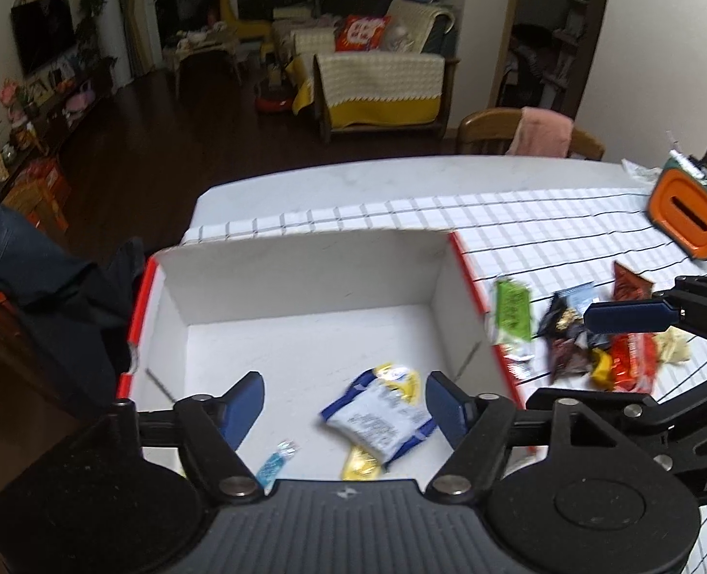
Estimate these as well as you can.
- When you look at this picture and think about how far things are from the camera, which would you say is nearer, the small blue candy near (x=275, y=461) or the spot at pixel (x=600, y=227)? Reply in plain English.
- The small blue candy near (x=275, y=461), I think.
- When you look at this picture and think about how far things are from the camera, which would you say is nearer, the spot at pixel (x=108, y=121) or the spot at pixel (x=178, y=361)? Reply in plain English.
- The spot at pixel (x=178, y=361), I think.
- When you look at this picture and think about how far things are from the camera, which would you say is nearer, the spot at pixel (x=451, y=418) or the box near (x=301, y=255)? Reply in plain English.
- The spot at pixel (x=451, y=418), I think.
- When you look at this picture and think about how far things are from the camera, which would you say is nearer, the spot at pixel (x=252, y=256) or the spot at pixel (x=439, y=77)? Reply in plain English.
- The spot at pixel (x=252, y=256), I think.
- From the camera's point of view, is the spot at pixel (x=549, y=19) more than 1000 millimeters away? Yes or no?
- Yes.
